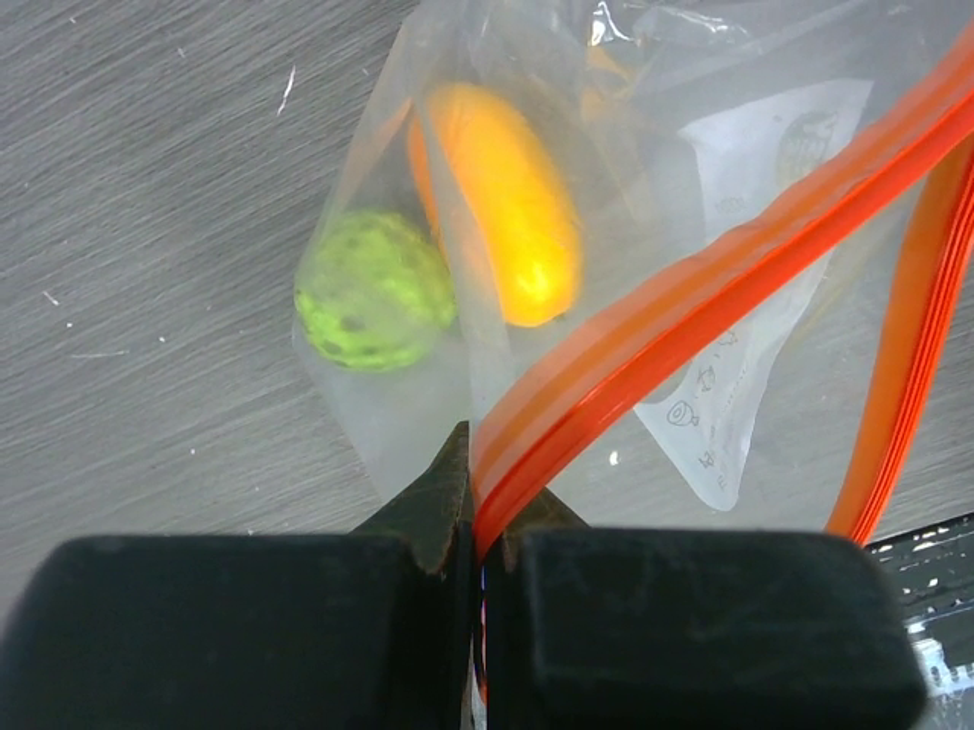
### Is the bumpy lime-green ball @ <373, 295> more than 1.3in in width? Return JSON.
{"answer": true}

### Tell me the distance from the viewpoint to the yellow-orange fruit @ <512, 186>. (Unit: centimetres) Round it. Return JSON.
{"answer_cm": 28}

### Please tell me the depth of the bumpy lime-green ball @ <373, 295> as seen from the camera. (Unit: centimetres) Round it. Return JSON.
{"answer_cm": 32}

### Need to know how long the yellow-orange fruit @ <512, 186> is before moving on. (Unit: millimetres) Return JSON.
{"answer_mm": 120}

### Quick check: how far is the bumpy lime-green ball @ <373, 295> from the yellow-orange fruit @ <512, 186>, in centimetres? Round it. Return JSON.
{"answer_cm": 9}

